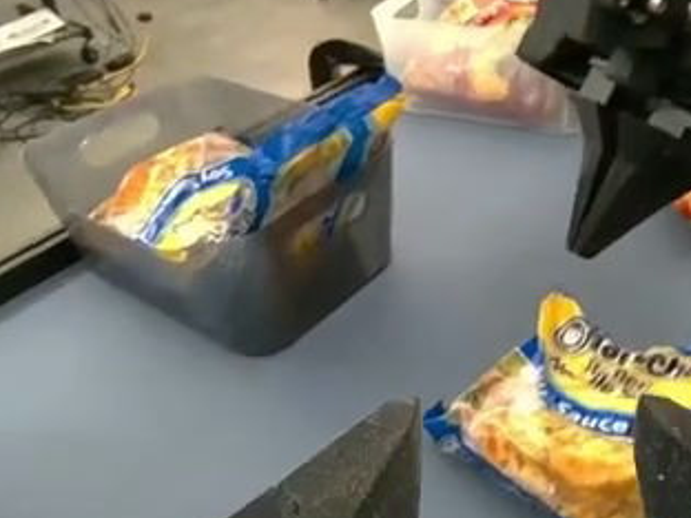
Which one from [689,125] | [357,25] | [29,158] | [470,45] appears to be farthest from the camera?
[357,25]

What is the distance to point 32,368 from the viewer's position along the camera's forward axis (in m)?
0.422

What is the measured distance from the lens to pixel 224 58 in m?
3.156

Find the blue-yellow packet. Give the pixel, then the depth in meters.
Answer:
(603,417), 0.280 meters

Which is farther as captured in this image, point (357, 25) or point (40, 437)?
point (357, 25)

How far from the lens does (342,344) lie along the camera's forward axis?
399mm

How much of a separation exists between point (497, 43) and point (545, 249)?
0.192m

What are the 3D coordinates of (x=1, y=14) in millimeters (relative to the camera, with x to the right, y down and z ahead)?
(-1499, -1079, 3530)

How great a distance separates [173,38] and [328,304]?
3257mm

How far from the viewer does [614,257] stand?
1.381 feet

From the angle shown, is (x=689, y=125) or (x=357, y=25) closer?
(x=689, y=125)

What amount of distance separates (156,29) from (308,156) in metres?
3.468

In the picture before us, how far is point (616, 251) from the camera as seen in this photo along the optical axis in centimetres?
42.7

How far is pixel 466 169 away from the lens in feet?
1.753

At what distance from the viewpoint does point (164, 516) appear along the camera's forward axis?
32.5cm

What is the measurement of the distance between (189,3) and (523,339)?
148.63 inches

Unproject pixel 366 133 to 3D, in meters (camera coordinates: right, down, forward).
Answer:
(0.012, -0.063, 0.370)

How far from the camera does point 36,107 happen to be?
300.2cm
